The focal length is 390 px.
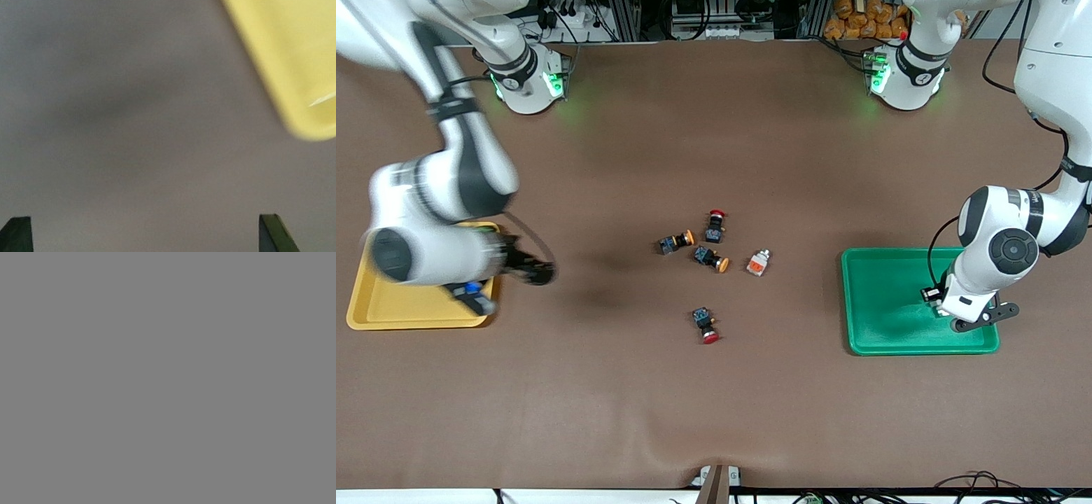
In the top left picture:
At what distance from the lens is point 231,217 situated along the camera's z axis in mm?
470

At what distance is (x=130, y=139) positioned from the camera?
40.2 cm

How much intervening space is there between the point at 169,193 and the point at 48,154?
0.139m

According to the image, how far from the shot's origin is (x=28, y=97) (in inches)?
14.63

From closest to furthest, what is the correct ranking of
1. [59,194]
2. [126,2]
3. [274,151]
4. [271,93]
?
[126,2] < [271,93] < [274,151] < [59,194]

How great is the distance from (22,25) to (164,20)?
0.407 ft

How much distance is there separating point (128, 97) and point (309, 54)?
17.6 centimetres

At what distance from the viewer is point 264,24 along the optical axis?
327 mm

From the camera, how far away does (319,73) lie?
0.365 metres

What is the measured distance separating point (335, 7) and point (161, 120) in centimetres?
19.3

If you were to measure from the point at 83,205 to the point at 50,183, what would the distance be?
47 millimetres

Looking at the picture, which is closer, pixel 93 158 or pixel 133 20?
pixel 133 20

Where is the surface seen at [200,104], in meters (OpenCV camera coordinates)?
(0.032, -0.021, 0.381)

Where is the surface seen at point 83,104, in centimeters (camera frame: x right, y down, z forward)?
(-8.2, -2.2, 37.7)

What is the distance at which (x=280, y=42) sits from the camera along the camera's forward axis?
343 mm

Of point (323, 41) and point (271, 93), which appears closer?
point (323, 41)

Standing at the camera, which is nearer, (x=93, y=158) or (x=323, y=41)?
(x=323, y=41)

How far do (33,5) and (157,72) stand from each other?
12.3cm

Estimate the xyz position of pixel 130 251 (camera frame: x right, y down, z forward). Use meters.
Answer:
(-0.047, 0.155, 0.500)

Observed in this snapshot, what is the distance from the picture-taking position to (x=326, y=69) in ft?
1.185

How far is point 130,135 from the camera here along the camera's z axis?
400mm

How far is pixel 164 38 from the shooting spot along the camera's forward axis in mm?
340

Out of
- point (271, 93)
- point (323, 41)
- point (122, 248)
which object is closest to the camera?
point (323, 41)
